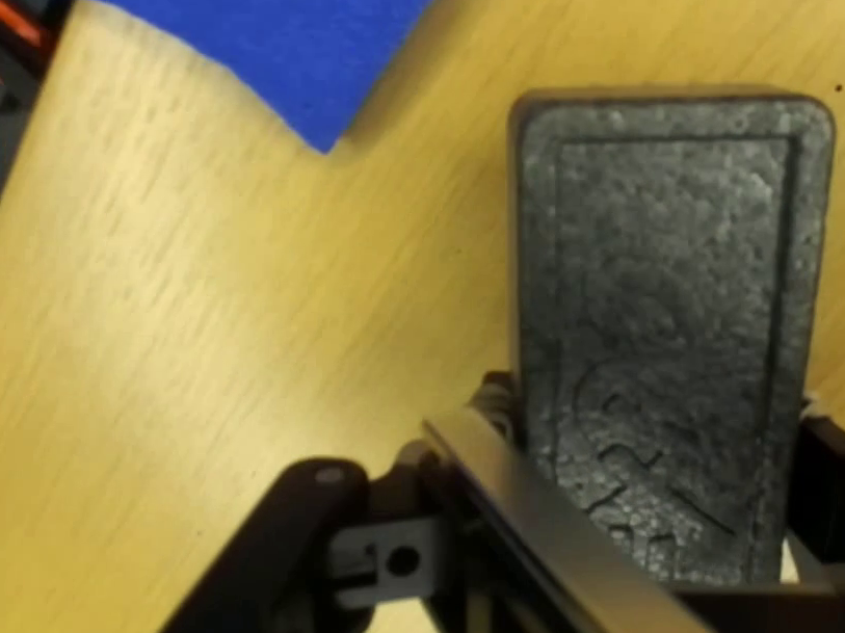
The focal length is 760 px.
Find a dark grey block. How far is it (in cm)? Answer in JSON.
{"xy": [670, 186], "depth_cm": 12.2}
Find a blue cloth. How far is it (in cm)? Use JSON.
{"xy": [296, 4], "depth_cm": 15.4}
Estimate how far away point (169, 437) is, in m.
0.217
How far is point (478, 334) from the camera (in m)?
0.202
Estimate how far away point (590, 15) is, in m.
0.174
